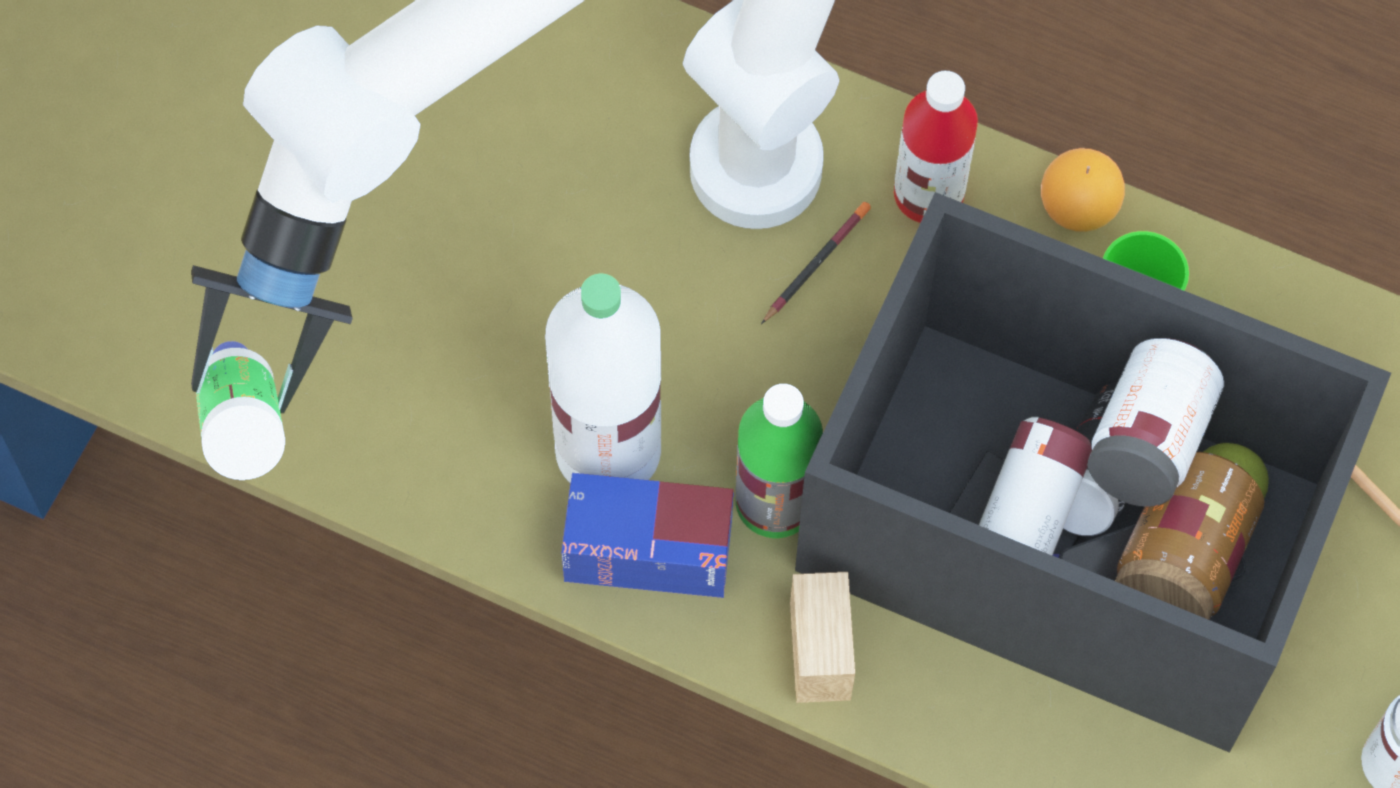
Find the distance between the box at [647, 535] and the camera. (in cm) Roughly is fine. Spell it out. -> two hundred sixty-two centimetres
For this image, determine the depth of the bottle at [935, 145]. (in cm) Roughly is fine. Spell it out. -> two hundred sixty-eight centimetres
depth from camera for the spot at pixel [1237, 38]
(in cm) Roughly is fine. Spell it out. -> three hundred ninety-two centimetres
From this vantage point, how far off is the jar at [1038, 484], in cm? Roughly is fine. Spell it out. -> two hundred fifty-four centimetres
Tell me the distance from the camera to the spot at pixel [623, 556]. (in cm) Roughly is fine. Spell it out. -> two hundred sixty-one centimetres
